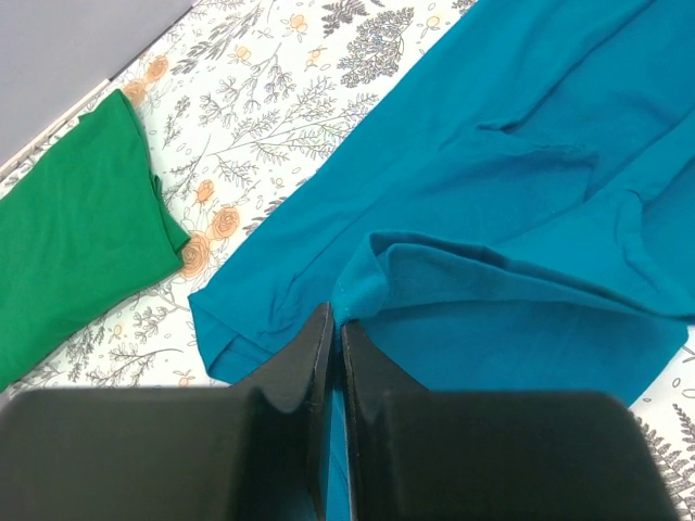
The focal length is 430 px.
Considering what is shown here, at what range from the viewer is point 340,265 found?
292 mm

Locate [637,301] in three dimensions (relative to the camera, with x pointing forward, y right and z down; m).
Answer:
(0.204, 0.145, 0.018)

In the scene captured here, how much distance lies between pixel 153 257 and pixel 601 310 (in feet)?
1.046

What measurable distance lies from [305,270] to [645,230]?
20.2cm

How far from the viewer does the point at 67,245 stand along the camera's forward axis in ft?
1.260

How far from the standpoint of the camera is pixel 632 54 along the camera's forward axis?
0.813ft

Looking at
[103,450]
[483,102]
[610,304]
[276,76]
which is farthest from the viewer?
[276,76]

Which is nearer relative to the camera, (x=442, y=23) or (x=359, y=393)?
(x=359, y=393)

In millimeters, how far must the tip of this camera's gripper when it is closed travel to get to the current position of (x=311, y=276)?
149

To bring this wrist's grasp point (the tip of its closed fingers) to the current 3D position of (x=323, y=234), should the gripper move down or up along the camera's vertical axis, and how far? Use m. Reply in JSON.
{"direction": "up", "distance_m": 0.039}

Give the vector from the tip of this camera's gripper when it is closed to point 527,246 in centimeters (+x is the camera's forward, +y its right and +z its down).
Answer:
(8.7, 10.6, -2.8)

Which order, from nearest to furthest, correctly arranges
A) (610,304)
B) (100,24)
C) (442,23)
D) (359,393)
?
(359,393) → (610,304) → (442,23) → (100,24)

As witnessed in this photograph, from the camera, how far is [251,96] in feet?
1.201

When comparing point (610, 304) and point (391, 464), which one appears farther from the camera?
point (610, 304)

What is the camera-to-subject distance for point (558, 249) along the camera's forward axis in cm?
22.8

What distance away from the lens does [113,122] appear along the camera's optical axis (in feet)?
1.310

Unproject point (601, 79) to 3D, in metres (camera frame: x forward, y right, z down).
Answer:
(0.251, 0.156, -0.110)

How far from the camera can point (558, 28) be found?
0.266m

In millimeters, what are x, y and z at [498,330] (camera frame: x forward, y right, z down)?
(235, 89, 37)

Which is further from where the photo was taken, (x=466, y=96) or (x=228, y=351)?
(x=228, y=351)

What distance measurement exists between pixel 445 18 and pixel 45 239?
1.312ft

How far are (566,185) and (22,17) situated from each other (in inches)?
19.49

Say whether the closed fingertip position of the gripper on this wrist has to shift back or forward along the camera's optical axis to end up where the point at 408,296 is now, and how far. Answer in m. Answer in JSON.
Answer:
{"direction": "forward", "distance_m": 0.035}

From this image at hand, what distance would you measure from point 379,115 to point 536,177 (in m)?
0.116

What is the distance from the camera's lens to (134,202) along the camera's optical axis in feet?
1.213

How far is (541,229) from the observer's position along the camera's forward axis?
0.241 meters
